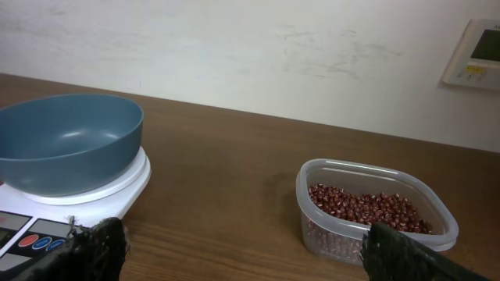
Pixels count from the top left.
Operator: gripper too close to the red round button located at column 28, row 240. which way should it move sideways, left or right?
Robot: right
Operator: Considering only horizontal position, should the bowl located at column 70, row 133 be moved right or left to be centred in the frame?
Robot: right
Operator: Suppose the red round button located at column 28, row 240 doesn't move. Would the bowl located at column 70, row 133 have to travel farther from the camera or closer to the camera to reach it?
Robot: closer
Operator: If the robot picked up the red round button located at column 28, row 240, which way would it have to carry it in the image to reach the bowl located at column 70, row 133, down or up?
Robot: up
